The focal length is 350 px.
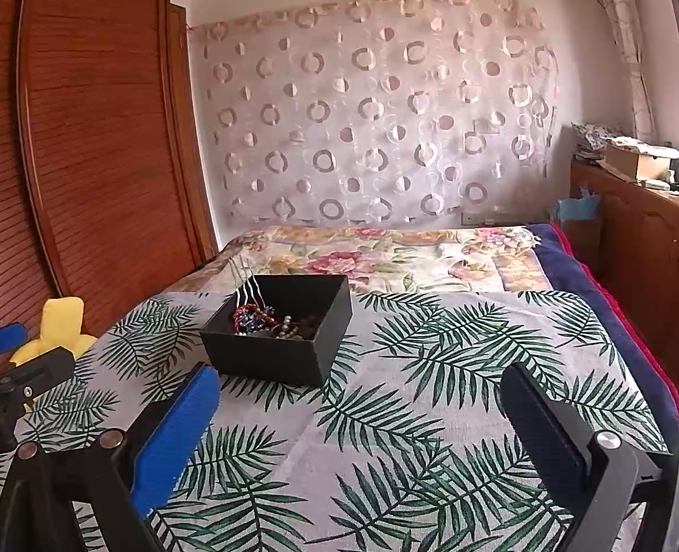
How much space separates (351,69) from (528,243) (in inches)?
57.30

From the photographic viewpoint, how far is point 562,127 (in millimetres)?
1675

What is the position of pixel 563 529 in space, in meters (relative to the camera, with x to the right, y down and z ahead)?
(0.135, 0.159, 0.135)

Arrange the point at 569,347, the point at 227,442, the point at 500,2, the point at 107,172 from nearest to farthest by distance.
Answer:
the point at 227,442 < the point at 569,347 < the point at 107,172 < the point at 500,2

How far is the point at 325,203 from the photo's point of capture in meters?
2.243

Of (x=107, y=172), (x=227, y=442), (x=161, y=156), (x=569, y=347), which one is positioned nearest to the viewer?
(x=227, y=442)

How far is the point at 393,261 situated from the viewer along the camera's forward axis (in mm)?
1249

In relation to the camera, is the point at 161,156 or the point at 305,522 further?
the point at 161,156

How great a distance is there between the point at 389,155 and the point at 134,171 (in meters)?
1.478

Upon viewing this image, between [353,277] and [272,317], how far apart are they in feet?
2.500

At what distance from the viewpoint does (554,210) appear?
1.616 m

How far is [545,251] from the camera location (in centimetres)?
112.9

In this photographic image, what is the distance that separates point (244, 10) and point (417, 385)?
2.492 metres

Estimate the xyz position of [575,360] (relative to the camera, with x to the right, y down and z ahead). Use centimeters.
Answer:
(22.3, 8.3, 26.6)

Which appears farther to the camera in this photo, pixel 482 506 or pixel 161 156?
pixel 161 156

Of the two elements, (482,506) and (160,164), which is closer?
(482,506)

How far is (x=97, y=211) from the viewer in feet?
2.979

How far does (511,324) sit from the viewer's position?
1.114 ft

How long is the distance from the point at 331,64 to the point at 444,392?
2.100 m

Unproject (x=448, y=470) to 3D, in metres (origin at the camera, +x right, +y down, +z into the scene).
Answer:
(0.074, 0.136, 0.204)

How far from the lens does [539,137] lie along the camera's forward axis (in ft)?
5.690

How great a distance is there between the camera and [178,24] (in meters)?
1.641

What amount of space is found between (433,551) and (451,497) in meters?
0.042
